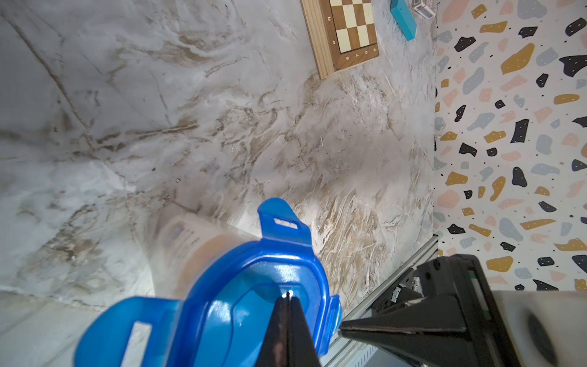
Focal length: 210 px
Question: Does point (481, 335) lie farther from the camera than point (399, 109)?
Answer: No

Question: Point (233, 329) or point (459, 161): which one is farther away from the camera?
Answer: Point (459, 161)

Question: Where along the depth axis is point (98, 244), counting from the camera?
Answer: Approximately 16.6 cm

